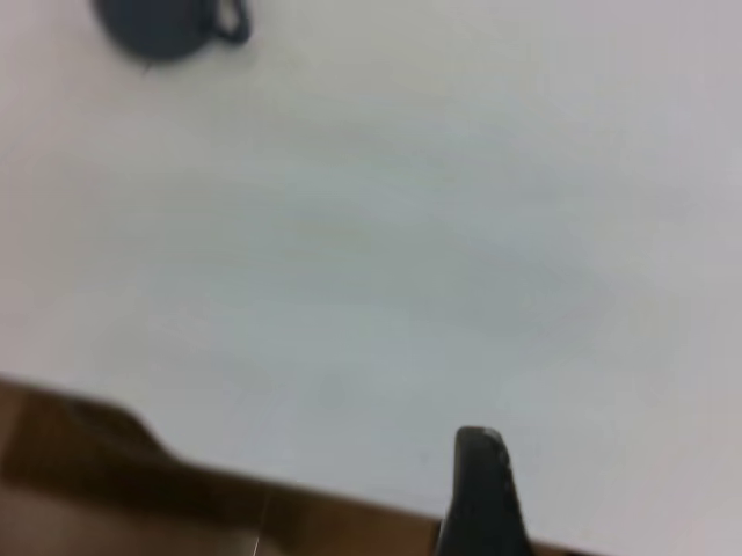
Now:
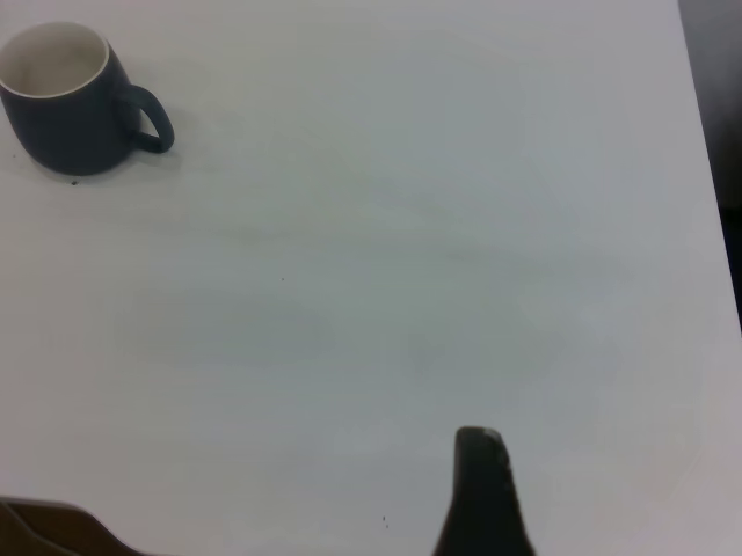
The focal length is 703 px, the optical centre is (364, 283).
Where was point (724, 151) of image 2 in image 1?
out of view
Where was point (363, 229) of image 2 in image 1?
[437, 148]
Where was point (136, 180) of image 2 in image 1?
[208, 72]
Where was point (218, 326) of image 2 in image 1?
[279, 233]
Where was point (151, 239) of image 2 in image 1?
[219, 136]
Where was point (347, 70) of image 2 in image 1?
out of view
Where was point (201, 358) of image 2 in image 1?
[259, 264]
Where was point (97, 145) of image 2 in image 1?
[172, 31]
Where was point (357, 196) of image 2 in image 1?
[434, 111]
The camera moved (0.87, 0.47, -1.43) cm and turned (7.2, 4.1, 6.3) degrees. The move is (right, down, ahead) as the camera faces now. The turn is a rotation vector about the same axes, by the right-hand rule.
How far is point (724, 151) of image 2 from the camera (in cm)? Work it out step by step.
Same point in image 1: out of view, so can't triangulate
Depth by eye ~ 100.4 cm
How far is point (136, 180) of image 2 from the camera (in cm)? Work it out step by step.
Same point in image 1: (208, 72)
Lens distortion: small
Corrected for the turn = (208, 72) rotated by (-7.2, -4.1, -6.3) degrees = (142, 183)
Disparity in x = 142 - 136 = 6 px, too small to triangulate
Depth by eye ~ 55.7 cm
